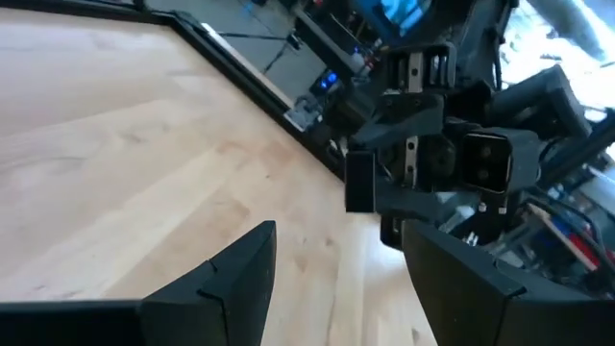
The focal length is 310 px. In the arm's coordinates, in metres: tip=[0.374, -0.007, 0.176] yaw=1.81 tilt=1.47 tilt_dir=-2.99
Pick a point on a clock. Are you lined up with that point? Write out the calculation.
Clock: at (359, 183)
Going straight down, the gripper lands: below the image
Gap right in the image ≈ 0.023 m
Gap up in the image ≈ 0.062 m
Image right, in the arm's axes = (cos(yaw), sin(yaw)) = (cos(1.81), sin(1.81)) = (-0.237, 0.972)
Image up, in the arm's axes = (-sin(yaw), cos(yaw)) = (-0.972, -0.237)
Move = gap right · image right + gap up · image up = 0.023 · (-0.237, 0.972) + 0.062 · (-0.972, -0.237) = (-0.066, 0.008) m
Target = tip + move = (0.374, -0.007) + (-0.066, 0.008) = (0.308, 0.001) m
Length of the move = √((-0.066)² + 0.008²) = 0.066 m
Lined up (within 0.02 m)? 0.066 ≥ 0.02, so no
